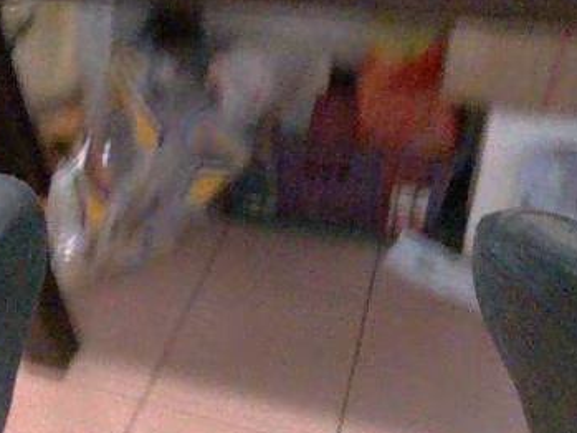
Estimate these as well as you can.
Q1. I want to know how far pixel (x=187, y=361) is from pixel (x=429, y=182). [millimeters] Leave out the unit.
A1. 465

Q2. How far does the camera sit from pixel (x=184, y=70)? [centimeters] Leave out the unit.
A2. 102.1

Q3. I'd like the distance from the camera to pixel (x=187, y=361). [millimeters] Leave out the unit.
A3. 1029

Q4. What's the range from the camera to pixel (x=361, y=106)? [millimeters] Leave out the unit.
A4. 1080

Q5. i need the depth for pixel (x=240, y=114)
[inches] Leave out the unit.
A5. 42.0

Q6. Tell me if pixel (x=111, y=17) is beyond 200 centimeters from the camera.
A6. no

